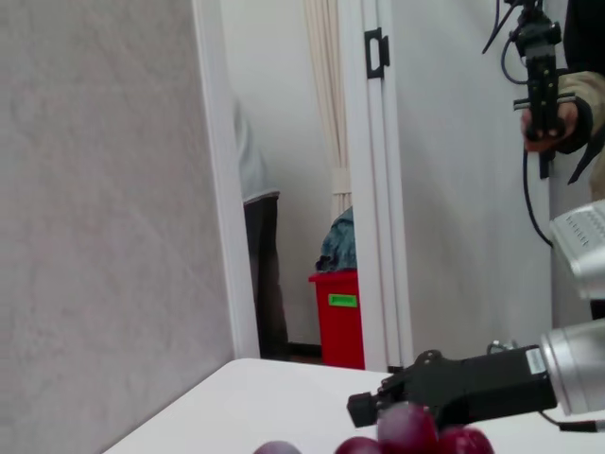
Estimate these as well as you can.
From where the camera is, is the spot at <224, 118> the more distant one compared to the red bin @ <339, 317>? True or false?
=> False.
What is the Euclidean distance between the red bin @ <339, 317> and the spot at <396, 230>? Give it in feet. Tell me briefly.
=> Around 1.4 feet, point to point.
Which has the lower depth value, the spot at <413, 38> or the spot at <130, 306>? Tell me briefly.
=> That's the spot at <130, 306>.
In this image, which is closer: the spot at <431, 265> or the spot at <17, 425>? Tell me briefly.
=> That's the spot at <17, 425>.
